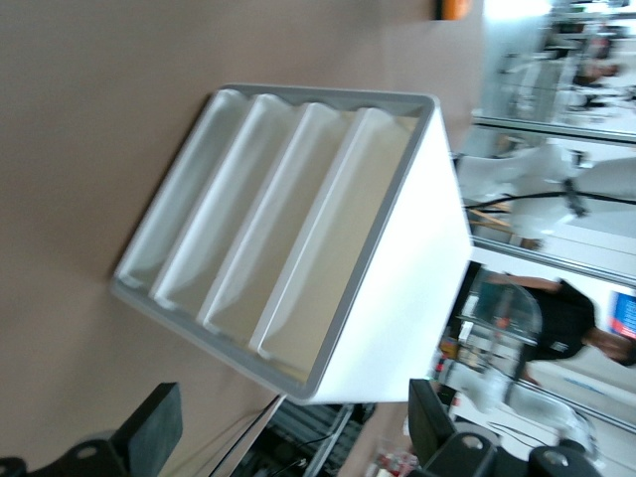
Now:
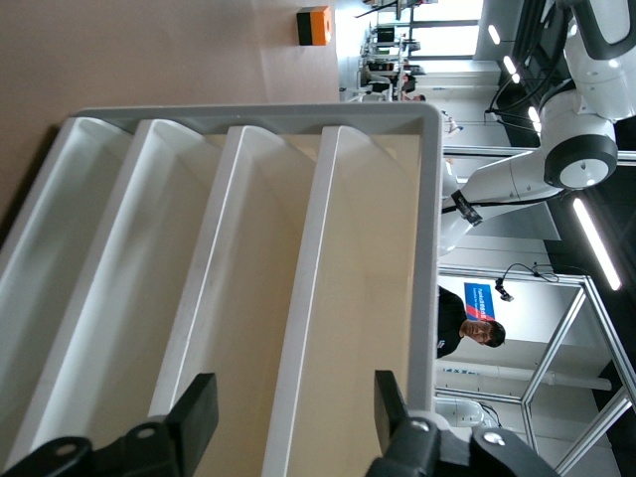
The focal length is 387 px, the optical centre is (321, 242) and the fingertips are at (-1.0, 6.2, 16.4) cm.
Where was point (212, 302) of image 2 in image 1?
[271, 212]
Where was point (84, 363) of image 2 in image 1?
[201, 236]
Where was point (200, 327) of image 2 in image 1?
[263, 225]
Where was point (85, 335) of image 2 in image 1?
[204, 219]
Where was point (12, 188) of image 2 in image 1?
[181, 130]
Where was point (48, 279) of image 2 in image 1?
[193, 187]
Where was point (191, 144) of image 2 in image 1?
[283, 111]
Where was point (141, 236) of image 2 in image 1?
[244, 167]
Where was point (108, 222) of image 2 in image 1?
[224, 156]
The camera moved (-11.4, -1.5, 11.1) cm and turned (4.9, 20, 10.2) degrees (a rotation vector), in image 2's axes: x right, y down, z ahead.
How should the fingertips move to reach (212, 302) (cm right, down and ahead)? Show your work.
In image 1: (271, 212)
Lens distortion: small
Without the rotation = (271, 212) rotated by (-4.9, -20, -10.2) degrees = (119, 267)
Disparity in x = 119 − 212 = -93 px
Pixels from centre = 119 − 321 = -202 px
Depth = (focal length × move right − pixels from centre × move ahead) / disparity = (387 × (-11.4) − (-202) × 11.1) / (-93) = (-4411.8 − (-2242.2)) / (-93) = -2169.6 / (-93) = 23.3 cm
Right of the camera = (x − centre x) × depth / focal length = (212 − 321) × 23.3 / 387 = -6.6 cm
Down from the camera = (y − centre y) × depth / focal length = (302 − 242) × 23.3 / 387 = 3.6 cm
Offset = (right, down, depth) − fingertips = (-6.6, 3.6, 23.3) − (-1.0, 6.2, 16.4) = (-5.6, -2.6, 6.9) cm
Between the fingers? no
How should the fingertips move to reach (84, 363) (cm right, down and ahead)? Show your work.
In image 1: (201, 236)
Lens distortion: small
Without the rotation = (201, 236) rotated by (-4.9, -20, -10.2) degrees = (31, 311)
Disparity in x = 31 − 84 = -53 px
Pixels from centre = 31 − 321 = -290 px
Depth = (focal length × move right − pixels from centre × move ahead) / disparity = (387 × (-11.4) − (-290) × 11.1) / (-53) = (-4411.8 − (-3219)) / (-53) = -1192.8 / (-53) = 22.5 cm
Right of the camera = (x − centre x) × depth / focal length = (84 − 321) × 22.5 / 387 = -13.8 cm
Down from the camera = (y − centre y) × depth / focal length = (363 − 242) × 22.5 / 387 = 7.0 cm
Offset = (right, down, depth) − fingertips = (-13.8, 7.0, 22.5) − (-1.0, 6.2, 16.4) = (-12.8, 0.8, 6.1) cm
Between the fingers? no
